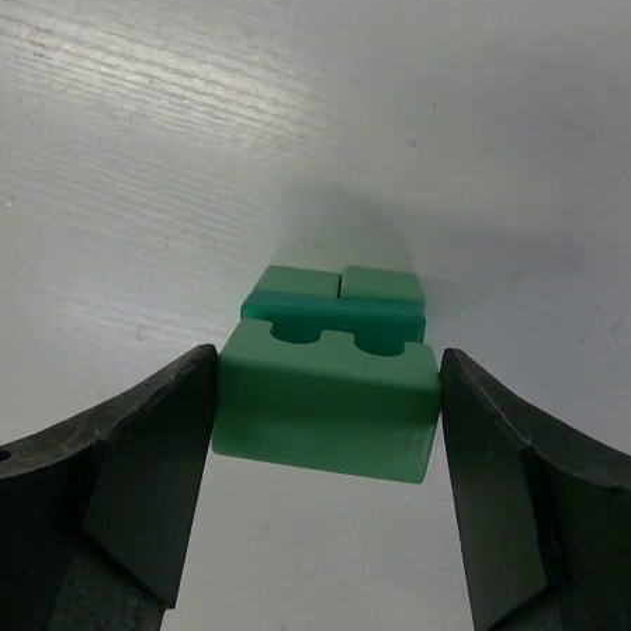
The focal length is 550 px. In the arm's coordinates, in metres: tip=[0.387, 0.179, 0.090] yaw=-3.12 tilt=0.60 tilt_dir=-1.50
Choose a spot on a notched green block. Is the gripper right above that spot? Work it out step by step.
Notched green block: pixel (323, 405)
Going straight down, the gripper lands at: (328, 360)
Gap right in the image ≈ -0.001 m
Gap up in the image ≈ -0.008 m
Image right, in the arm's axes = (cos(yaw), sin(yaw)) = (cos(-3.12), sin(-3.12)) = (-1.000, -0.022)
Image up, in the arm's axes = (-sin(yaw), cos(yaw)) = (0.022, -1.000)
Move = gap right × image right + gap up × image up = -0.001 × (-1.000, -0.022) + (-0.008) × (0.022, -1.000) = (0.001, 0.008) m
Goal = tip + move = (0.387, 0.179) + (0.001, 0.008) = (0.388, 0.187) m
Length of the move = √(0.001² + 0.008²) = 0.008 m
Lined up (within 0.02 m)? 0.008 < 0.02, so yes
